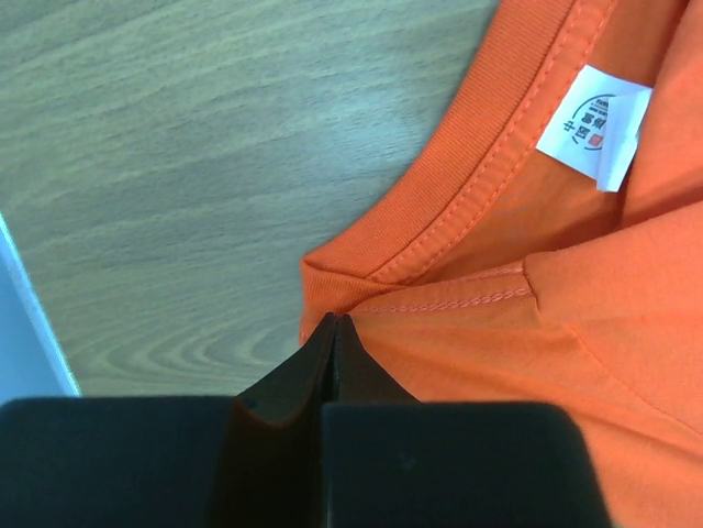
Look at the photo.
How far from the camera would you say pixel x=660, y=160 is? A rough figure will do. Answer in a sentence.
The depth is 118 mm.

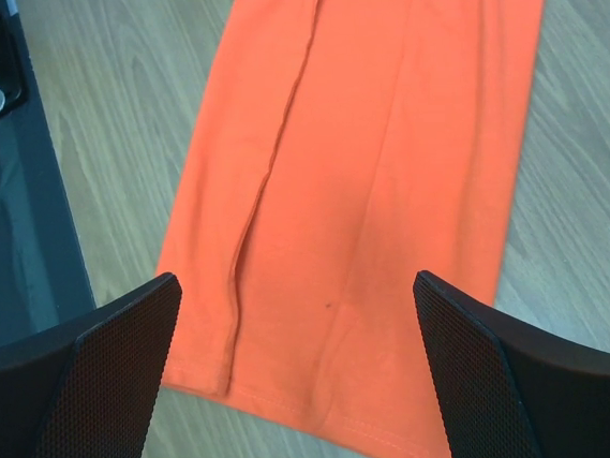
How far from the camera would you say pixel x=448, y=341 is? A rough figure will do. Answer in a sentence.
The depth is 114 mm.

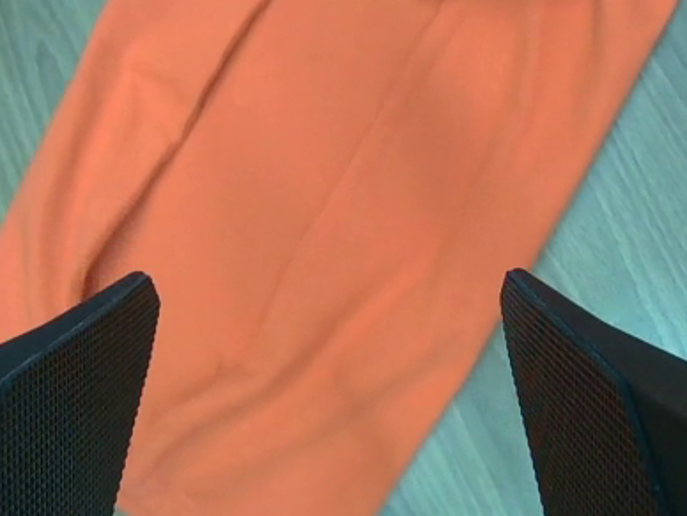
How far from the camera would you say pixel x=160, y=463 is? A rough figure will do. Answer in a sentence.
The depth is 355 mm.

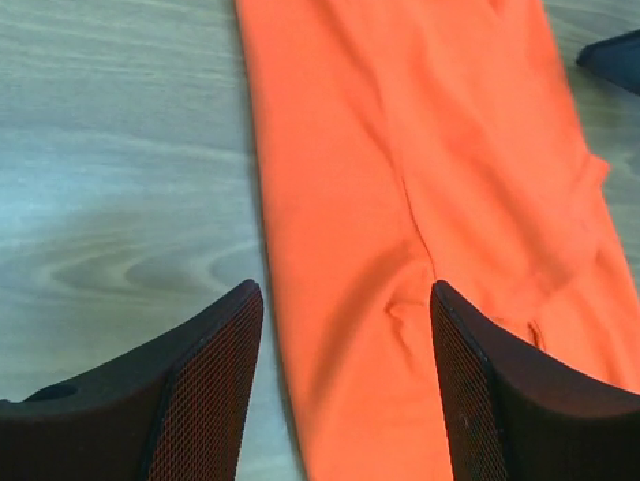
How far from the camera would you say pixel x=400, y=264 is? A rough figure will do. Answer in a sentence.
The depth is 277 mm.

